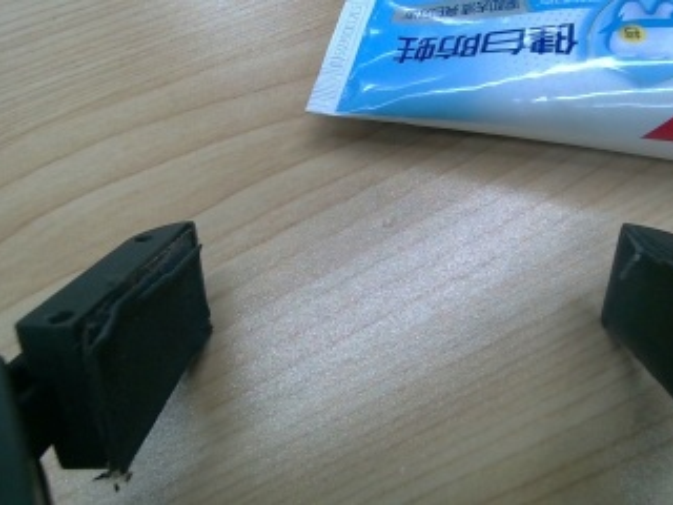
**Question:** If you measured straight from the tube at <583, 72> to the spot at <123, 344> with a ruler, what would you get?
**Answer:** The distance from the tube at <583, 72> to the spot at <123, 344> is 4.1 inches.

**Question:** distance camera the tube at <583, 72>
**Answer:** The tube at <583, 72> lies at roughly 3.8 inches from the camera.

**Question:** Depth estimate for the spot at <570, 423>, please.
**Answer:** From the lens, the spot at <570, 423> is about 3.5 inches away.

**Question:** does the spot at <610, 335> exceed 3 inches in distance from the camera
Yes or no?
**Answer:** yes

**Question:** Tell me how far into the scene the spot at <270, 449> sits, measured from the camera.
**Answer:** The spot at <270, 449> is at a depth of 3.6 inches.

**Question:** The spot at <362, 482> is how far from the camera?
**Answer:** The spot at <362, 482> appears at a camera distance of 3.5 inches.

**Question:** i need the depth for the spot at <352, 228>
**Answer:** The depth of the spot at <352, 228> is 4.3 inches.

